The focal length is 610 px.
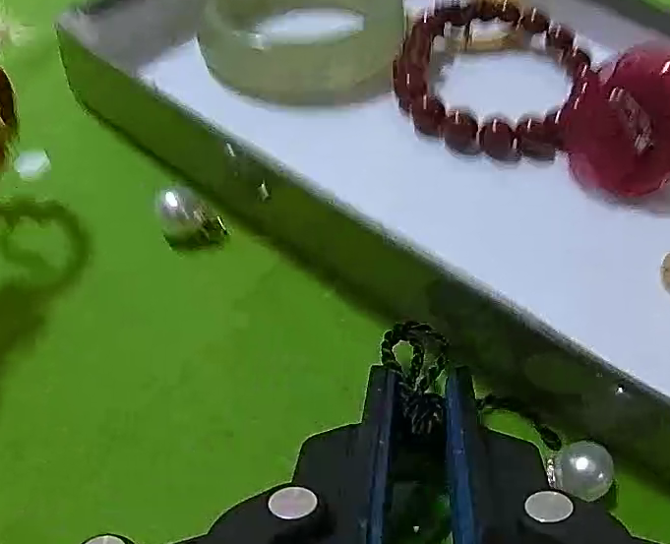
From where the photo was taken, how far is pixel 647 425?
10.9 cm

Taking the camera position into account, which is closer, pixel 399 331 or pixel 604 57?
pixel 399 331

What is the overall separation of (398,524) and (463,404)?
3.0 cm

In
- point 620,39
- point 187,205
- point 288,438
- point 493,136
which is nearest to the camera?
point 288,438

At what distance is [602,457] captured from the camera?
0.114 meters

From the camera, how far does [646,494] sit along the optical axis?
11.9cm

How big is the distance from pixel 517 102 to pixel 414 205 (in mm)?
64

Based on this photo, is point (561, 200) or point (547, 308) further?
point (561, 200)

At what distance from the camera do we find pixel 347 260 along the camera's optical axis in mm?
144

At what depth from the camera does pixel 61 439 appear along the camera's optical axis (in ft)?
0.422

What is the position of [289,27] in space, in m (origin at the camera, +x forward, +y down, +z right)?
(0.229, -0.097, -0.020)

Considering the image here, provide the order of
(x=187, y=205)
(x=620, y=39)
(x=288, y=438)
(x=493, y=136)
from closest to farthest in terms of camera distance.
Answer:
(x=288, y=438)
(x=187, y=205)
(x=493, y=136)
(x=620, y=39)

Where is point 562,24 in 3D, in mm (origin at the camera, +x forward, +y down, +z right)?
(231, -106, 95)

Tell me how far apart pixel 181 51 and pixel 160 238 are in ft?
0.296

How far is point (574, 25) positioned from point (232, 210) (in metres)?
0.166

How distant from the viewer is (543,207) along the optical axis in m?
0.171

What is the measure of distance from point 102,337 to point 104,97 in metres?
0.083

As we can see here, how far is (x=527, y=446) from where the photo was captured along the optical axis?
9.6 cm

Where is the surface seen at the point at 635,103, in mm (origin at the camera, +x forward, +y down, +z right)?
(161, -50, 89)

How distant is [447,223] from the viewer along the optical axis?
0.167m

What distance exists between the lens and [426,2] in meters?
0.241

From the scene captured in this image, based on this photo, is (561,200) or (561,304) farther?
(561,200)

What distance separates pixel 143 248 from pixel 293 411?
64 mm
